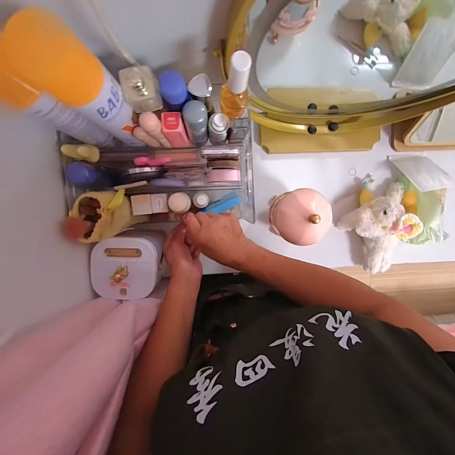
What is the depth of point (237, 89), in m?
0.29
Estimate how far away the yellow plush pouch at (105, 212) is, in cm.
40.9
